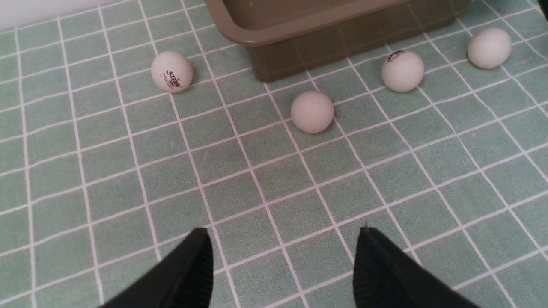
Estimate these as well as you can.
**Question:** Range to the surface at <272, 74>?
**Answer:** 388 mm

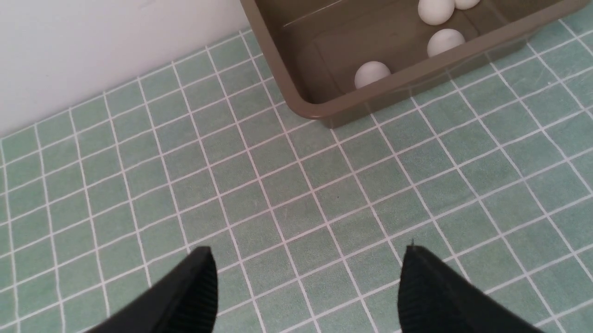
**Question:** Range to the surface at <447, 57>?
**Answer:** 372 mm

